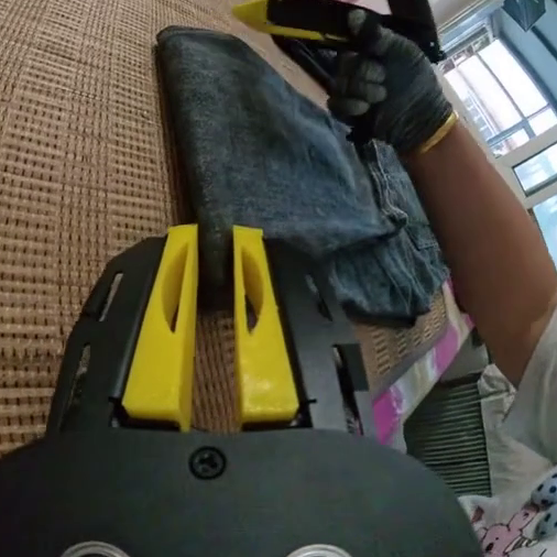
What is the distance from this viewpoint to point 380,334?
47.1 centimetres

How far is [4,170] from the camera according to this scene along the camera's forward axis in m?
0.147

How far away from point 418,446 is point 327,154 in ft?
5.377

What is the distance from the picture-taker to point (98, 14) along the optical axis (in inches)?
9.15

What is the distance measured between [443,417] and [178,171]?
1.720m

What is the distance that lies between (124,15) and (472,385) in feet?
6.087

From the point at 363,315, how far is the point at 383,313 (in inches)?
2.00

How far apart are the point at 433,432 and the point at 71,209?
5.901 ft

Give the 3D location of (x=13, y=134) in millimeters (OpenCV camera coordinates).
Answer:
(-191, -100, 153)

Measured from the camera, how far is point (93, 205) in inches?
7.74

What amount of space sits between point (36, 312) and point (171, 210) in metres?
0.140

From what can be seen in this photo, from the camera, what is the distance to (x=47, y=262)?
0.537ft

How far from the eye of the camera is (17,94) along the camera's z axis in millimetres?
156

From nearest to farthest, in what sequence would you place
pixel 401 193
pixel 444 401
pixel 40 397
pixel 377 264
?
pixel 40 397 → pixel 377 264 → pixel 401 193 → pixel 444 401

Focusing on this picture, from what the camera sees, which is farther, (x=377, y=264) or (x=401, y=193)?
(x=401, y=193)

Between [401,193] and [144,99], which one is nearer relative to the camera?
[144,99]

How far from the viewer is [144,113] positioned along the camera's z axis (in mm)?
254

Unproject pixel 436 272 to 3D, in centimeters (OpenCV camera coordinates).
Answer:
(38.9, -0.3, 72.5)

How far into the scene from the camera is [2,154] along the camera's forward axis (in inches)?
5.74

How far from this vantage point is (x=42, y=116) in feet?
0.569

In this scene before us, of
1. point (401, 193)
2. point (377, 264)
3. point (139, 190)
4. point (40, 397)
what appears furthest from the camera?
point (401, 193)

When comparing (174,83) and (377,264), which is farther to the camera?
(377,264)

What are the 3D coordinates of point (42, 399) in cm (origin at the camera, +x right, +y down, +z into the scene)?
(-13.2, 7.8, 14.2)
